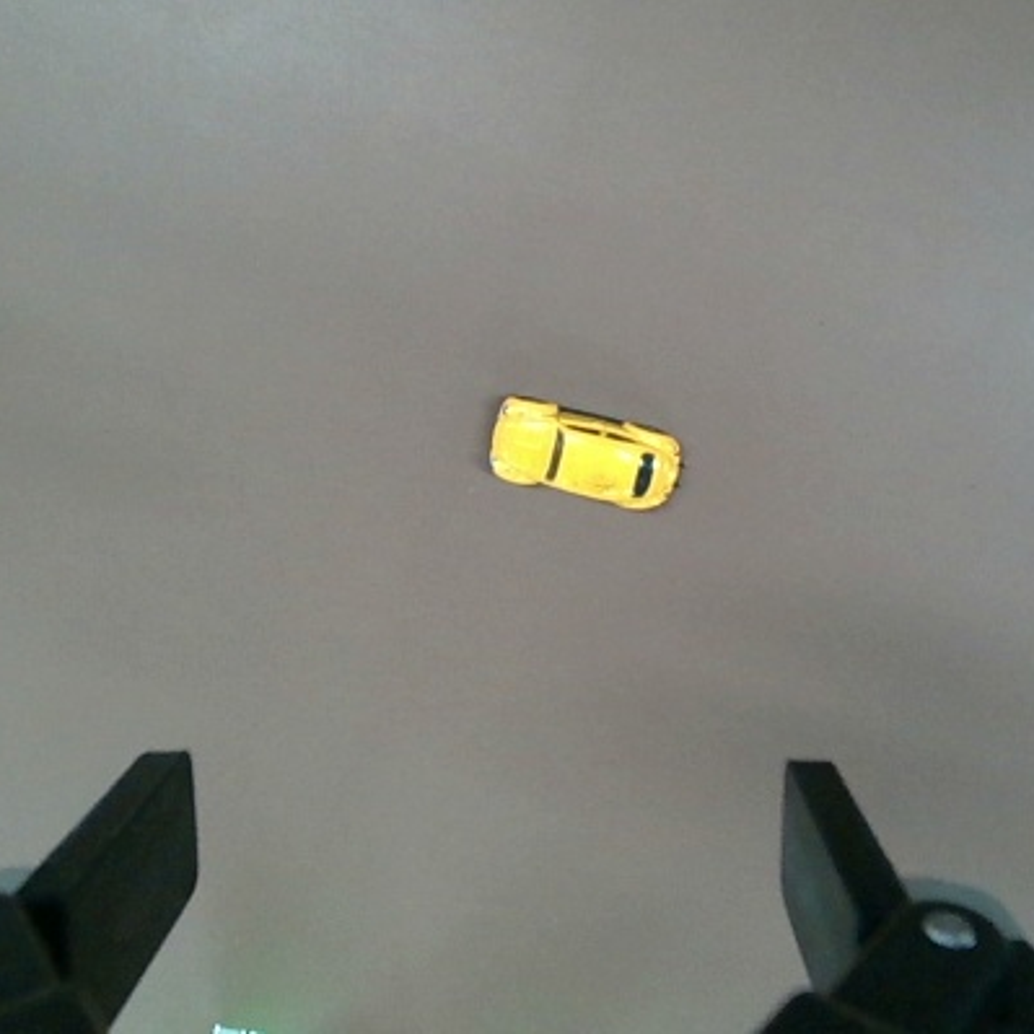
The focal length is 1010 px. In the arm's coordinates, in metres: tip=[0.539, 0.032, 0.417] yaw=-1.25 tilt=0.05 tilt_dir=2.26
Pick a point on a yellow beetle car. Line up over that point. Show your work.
Yellow beetle car: pixel (594, 457)
Spot straight below the gripper: (568, 429)
Offset right in the image ~ 0.015 m
Offset up in the image ~ -0.015 m
Image right, in the arm's axes = (cos(yaw), sin(yaw)) = (cos(-1.25), sin(-1.25)) = (0.315, -0.949)
Image up, in the arm's axes = (-sin(yaw), cos(yaw)) = (0.949, 0.315)
Move = offset right * image right + offset up * image up = 0.015 * (0.315, -0.949) + (-0.015) * (0.949, 0.315) = (-0.010, -0.019) m
Goal = tip + move = (0.539, 0.032) + (-0.010, -0.019) = (0.529, 0.013) m
Distance to move = sqrt((-0.010)**2 + (-0.019)**2) = 0.021 m
Lined up already (within 0.02 m)? 0.021 >= 0.02, so no
